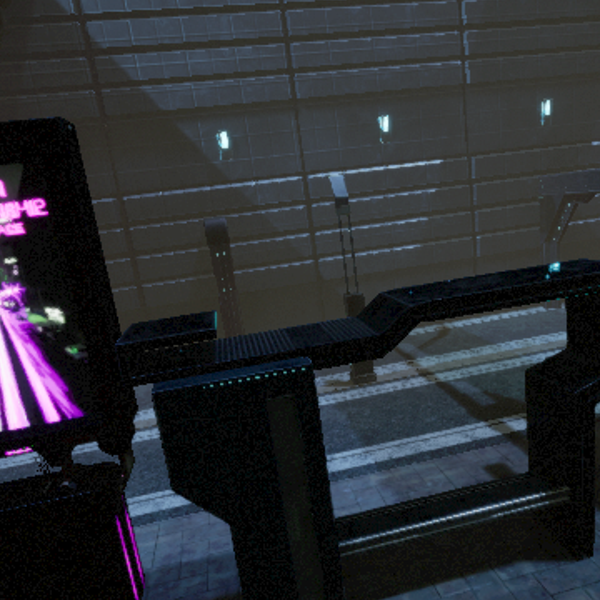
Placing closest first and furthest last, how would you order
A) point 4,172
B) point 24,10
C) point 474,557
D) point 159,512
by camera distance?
point 4,172, point 474,557, point 159,512, point 24,10

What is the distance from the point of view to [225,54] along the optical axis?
17.3 m

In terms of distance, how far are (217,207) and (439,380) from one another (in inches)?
360

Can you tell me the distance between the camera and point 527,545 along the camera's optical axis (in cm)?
704

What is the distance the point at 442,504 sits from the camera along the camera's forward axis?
6.97 m

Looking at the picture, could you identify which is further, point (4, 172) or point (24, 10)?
point (24, 10)

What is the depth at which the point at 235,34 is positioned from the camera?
1728cm

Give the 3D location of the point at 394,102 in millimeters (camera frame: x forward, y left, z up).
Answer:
(18496, -3295, 6711)

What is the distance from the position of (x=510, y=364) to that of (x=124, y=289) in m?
12.3

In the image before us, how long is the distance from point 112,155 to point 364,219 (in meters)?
8.41

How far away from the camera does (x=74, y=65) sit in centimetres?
1680

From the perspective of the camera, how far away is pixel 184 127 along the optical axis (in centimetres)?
1767

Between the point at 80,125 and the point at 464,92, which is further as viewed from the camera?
the point at 464,92

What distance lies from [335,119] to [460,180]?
4.96 meters

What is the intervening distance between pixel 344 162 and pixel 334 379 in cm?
771

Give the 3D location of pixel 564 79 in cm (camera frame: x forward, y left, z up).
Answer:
(1924, -967, 799)

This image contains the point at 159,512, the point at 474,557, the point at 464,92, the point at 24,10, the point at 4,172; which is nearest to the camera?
the point at 4,172

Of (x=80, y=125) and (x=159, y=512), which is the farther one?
(x=80, y=125)

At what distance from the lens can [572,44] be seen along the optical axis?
743 inches

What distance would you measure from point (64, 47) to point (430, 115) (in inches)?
460

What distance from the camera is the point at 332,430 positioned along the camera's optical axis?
1181 cm

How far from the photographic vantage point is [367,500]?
346 inches

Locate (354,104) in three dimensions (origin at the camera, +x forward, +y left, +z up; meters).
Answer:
(18.31, -1.90, 6.55)
